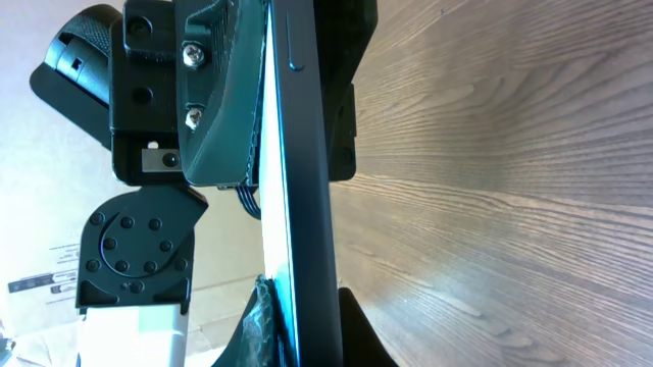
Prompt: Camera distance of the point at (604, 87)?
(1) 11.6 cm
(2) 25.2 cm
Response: (2) 25.2 cm

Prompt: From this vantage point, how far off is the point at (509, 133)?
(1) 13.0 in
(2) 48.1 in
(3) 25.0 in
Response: (1) 13.0 in

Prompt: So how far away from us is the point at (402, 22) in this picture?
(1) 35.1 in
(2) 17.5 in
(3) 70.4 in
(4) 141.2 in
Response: (2) 17.5 in

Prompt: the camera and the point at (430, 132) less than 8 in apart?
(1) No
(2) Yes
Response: (1) No

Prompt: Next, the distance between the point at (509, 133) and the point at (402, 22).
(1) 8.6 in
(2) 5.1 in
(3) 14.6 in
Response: (1) 8.6 in

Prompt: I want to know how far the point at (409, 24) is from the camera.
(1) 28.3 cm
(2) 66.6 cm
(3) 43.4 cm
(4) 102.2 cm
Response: (3) 43.4 cm

